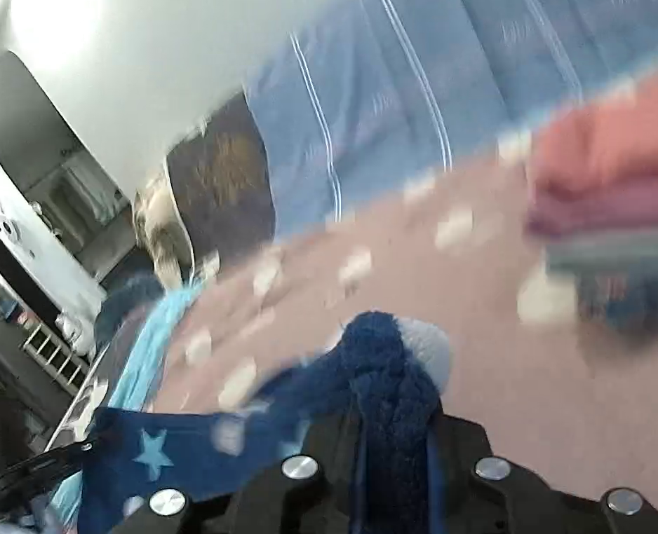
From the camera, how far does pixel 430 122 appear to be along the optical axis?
89.8 centimetres

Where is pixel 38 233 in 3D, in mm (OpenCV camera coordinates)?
(-2343, -271, 2870)

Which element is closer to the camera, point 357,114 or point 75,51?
point 357,114

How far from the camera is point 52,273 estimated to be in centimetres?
304.1

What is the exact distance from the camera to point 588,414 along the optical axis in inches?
7.17

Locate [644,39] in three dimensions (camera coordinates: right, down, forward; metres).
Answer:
(0.583, -0.452, 0.577)

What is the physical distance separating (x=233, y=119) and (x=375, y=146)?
1.903 feet

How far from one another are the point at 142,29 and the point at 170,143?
1.638 ft

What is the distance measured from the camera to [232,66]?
1.34 m

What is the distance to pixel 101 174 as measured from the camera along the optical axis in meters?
3.84

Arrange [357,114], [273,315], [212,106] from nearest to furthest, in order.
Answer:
[273,315] < [357,114] < [212,106]

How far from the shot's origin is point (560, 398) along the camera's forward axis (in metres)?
0.20

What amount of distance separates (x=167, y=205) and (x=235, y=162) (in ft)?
1.24

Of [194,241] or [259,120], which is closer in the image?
[259,120]

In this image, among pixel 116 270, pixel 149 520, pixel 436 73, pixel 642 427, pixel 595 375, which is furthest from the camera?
pixel 116 270

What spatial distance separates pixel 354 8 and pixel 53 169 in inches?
147.27

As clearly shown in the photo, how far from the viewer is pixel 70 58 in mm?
1631

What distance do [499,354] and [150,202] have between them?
1.59 metres

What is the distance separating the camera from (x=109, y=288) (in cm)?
317.1

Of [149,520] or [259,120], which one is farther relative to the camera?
[259,120]

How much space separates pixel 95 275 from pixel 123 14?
2504 mm

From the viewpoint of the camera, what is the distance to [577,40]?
0.67 meters

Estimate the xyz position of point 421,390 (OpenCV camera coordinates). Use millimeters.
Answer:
(23, 31, 104)
